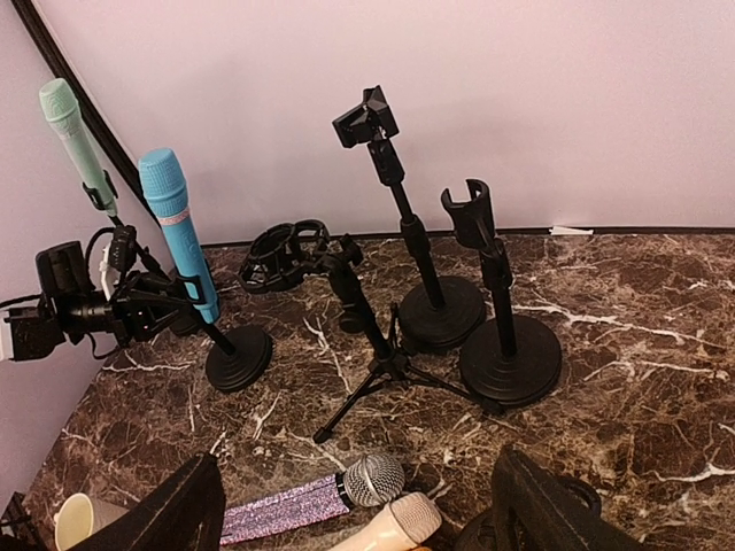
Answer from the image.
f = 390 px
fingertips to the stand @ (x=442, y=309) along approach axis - 33.9 centimetres
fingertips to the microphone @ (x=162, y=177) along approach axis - 27.6 centimetres
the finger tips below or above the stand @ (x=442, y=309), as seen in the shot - below
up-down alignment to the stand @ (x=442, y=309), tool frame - down 14.7 centimetres
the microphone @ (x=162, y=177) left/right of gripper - left
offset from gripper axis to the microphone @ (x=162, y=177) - left 18.4 centimetres; up 2.8 centimetres
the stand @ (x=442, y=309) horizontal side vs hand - right
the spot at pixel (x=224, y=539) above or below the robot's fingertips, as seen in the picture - below
